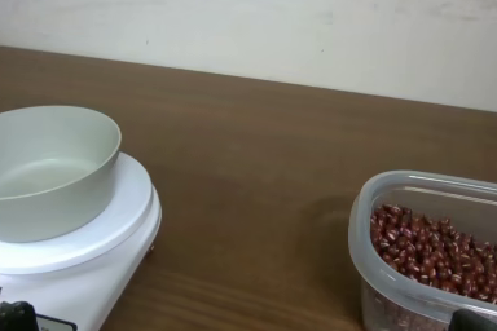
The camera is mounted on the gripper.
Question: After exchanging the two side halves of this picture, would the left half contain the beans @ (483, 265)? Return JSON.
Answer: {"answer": "yes"}

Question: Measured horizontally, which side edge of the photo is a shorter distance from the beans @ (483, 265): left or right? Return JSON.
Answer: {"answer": "right"}

